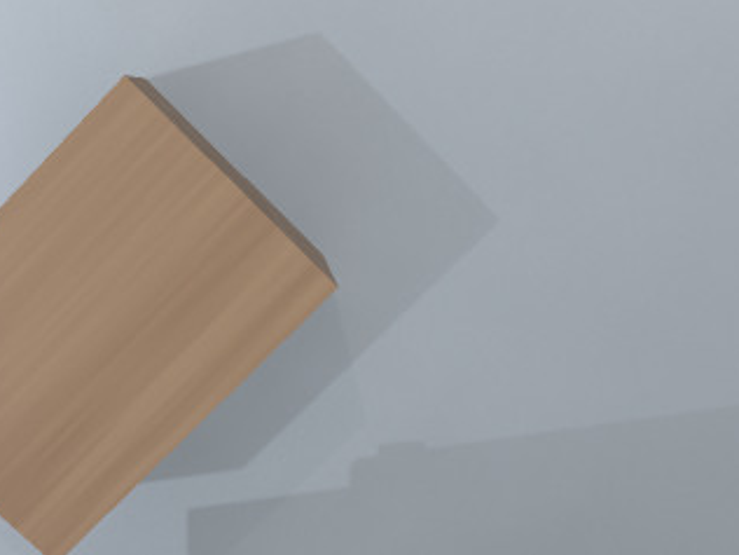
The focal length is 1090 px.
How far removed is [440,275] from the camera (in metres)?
0.156

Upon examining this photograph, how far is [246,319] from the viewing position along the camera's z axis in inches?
5.03

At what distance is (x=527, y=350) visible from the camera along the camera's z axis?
15.9 cm

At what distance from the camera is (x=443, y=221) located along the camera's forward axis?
155 millimetres

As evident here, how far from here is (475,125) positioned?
153mm

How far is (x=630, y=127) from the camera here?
0.510ft

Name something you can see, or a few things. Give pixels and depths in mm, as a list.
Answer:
- block (94, 319): 126 mm

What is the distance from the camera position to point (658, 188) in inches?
6.19
